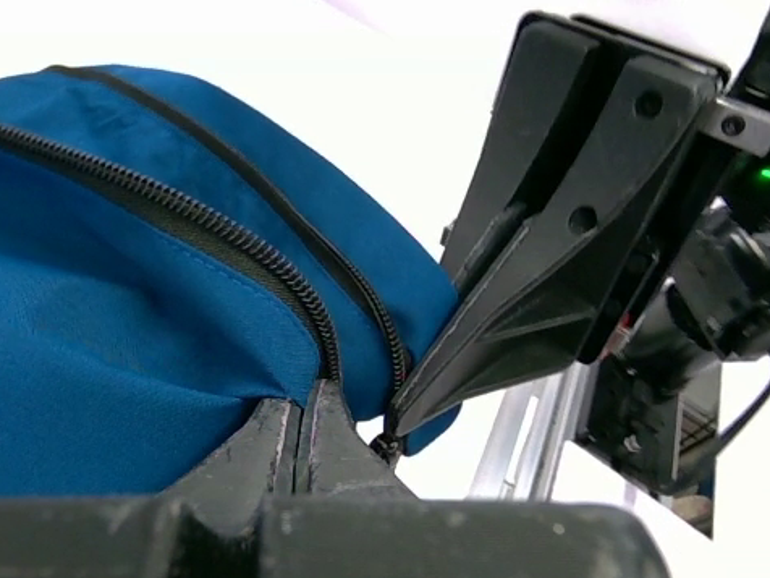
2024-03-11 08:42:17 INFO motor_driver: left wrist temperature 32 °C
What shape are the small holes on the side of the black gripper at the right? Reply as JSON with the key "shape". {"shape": "round"}
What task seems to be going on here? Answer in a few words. Handling a zippered fabric item
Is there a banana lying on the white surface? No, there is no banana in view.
Is the spot at (71, 319) right of the gripper or left of it? Left.
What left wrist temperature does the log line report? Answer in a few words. 32 °C
